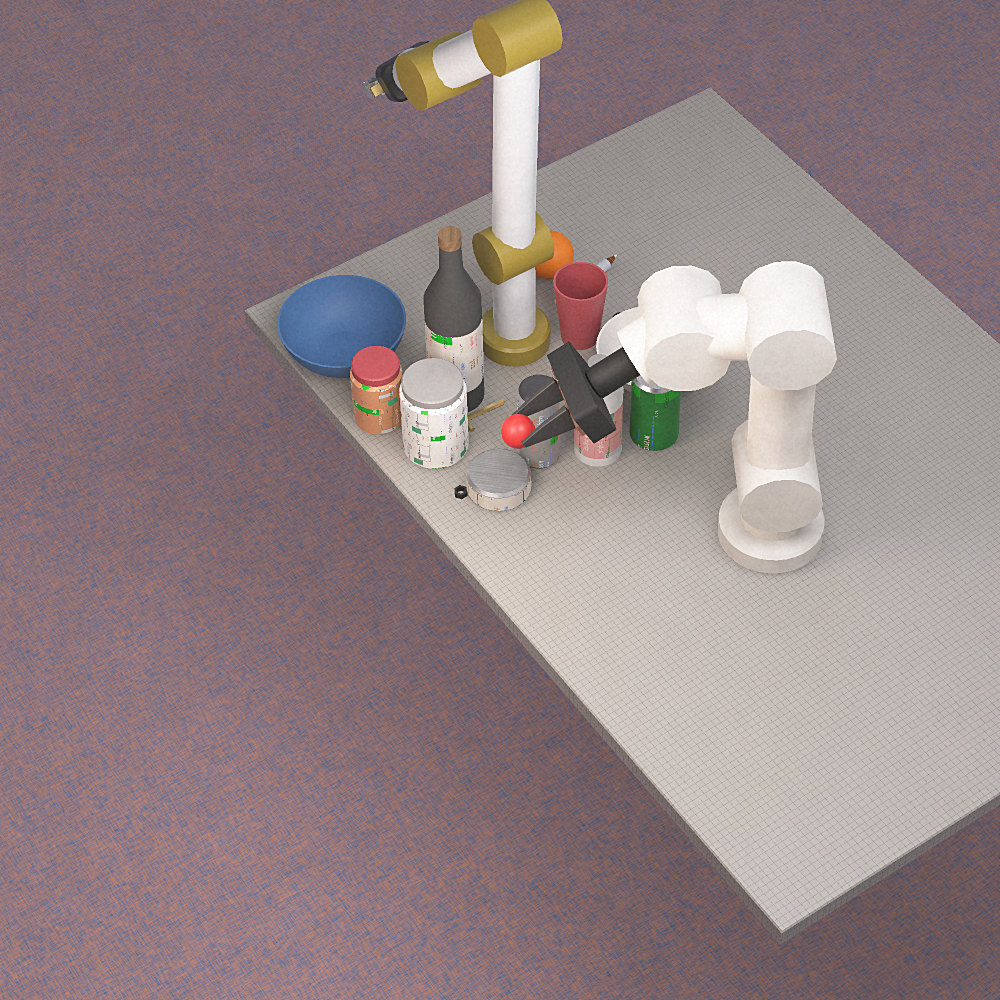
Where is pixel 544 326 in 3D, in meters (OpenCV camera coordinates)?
(0.061, -0.239, 3.412)

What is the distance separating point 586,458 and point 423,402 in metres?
0.24

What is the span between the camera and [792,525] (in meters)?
3.11

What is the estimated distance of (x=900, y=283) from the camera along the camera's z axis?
3.50 metres

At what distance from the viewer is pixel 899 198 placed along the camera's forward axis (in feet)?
15.10

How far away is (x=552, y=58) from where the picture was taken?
487.4cm

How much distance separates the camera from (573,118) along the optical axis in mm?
4760

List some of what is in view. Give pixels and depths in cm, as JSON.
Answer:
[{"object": "bowl", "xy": [339, 322], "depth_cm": 346.0}, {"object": "can", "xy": [498, 479], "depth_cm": 323.6}]

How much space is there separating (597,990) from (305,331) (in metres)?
1.03

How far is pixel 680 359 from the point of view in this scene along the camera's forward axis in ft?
9.70

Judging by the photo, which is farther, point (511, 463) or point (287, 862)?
point (287, 862)

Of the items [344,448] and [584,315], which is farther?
[344,448]

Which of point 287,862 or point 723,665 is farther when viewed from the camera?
point 287,862

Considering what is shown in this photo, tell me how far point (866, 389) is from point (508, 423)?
1.973 ft

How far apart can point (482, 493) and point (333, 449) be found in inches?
40.97

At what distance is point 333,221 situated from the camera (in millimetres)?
4588

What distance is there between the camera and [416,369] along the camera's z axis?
323.1 centimetres

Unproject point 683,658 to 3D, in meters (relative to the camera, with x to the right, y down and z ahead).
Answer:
(0.229, 0.197, 3.089)
